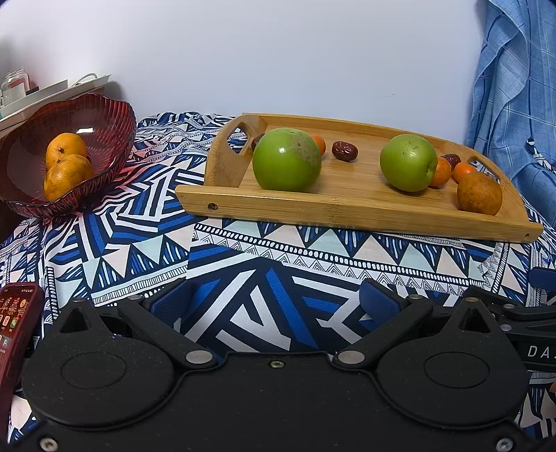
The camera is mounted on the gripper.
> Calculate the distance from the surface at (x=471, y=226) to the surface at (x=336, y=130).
about 262 mm
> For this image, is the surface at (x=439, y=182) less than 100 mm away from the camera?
no
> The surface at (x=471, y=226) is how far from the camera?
about 181 mm
